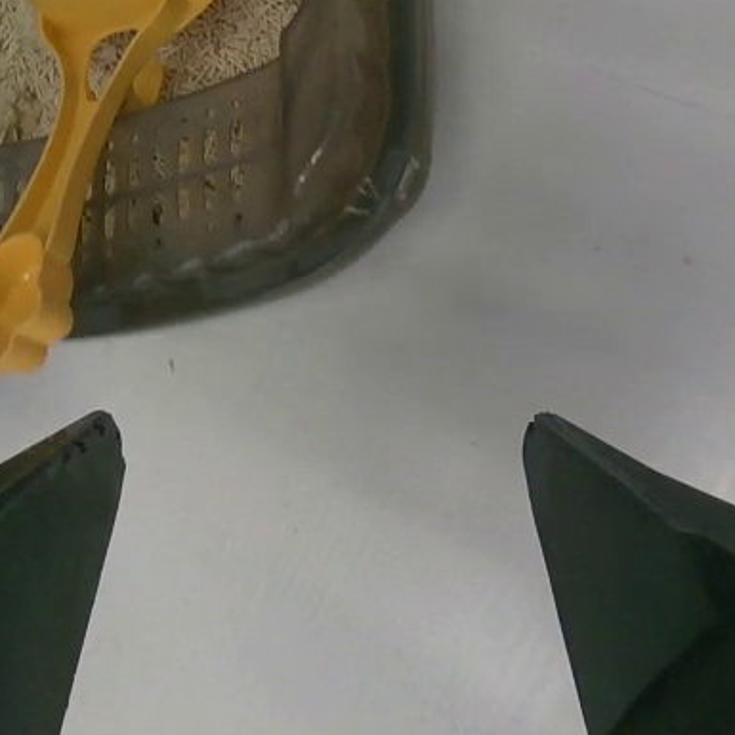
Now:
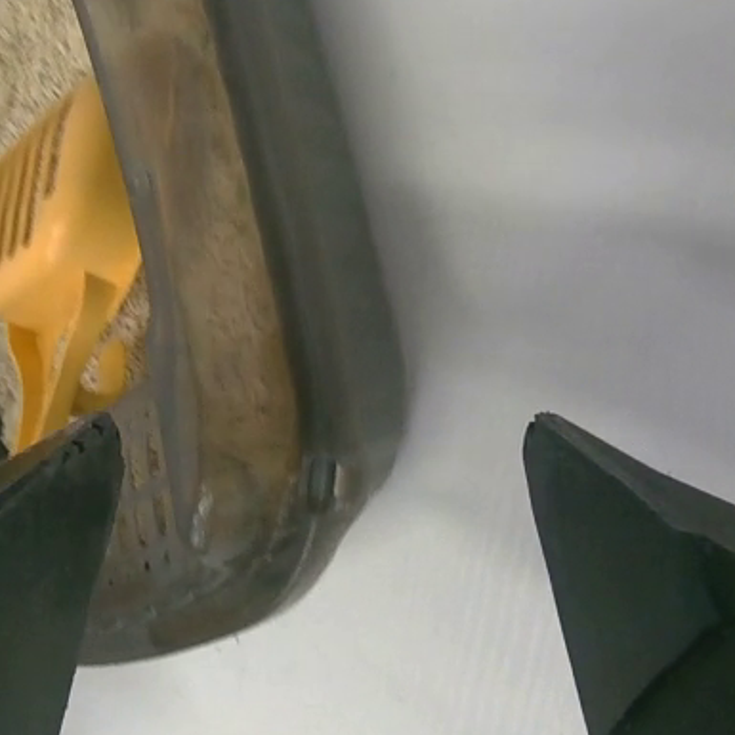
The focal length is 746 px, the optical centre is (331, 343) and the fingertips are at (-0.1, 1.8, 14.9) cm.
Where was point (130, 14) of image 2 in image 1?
out of view
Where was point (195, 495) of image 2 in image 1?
[311, 148]
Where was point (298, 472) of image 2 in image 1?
[380, 161]
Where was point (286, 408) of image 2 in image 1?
[383, 111]
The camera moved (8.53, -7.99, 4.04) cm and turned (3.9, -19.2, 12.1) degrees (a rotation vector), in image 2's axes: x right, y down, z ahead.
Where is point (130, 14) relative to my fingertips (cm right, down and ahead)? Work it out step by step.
In image 1: out of view, so can't triangulate
Depth ≈ 17.9 cm
Right of the camera = (x − centre x) × depth ÷ focal length = (130 − 331) × 17.9 ÷ 746 = -4.8 cm
Down from the camera = (y − centre y) × depth ÷ focal length = (14 − 343) × 17.9 ÷ 746 = -7.9 cm
Offset = (right, down, depth) − fingertips = (-4.8, -7.9, 17.9) − (-0.1, 1.8, 14.9) = (-4.7, -9.7, 3.0) cm
Between the fingers? no
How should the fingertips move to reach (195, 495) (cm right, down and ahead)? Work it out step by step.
In image 1: (311, 148)
Lens distortion: small
Without the rotation = (311, 148) rotated by (-3.9, 19.2, -12.1) degrees = (528, 177)
Parallax in x = 528 − 195 = 333 px
Pixels from centre = 528 − 331 = 197 px
Depth = (focal length × move right − pixels from centre × move ahead) ÷ parallax = (746 × 8.53 − 197 × 4.04) ÷ 333 = (6363.38 − 795.88) ÷ 333 = 5567.5 ÷ 333 = 16.7 cm
Right of the camera = (x − centre x) × depth ÷ focal length = (195 − 331) × 16.7 ÷ 746 = -3.0 cm
Down from the camera = (y − centre y) × depth ÷ focal length = (495 − 343) × 16.7 ÷ 746 = 3.4 cm
Offset = (right, down, depth) − fingertips = (-3.0, 3.4, 16.7) − (-0.1, 1.8, 14.9) = (-2.9, 1.6, 1.8) cm
Between the fingers? no
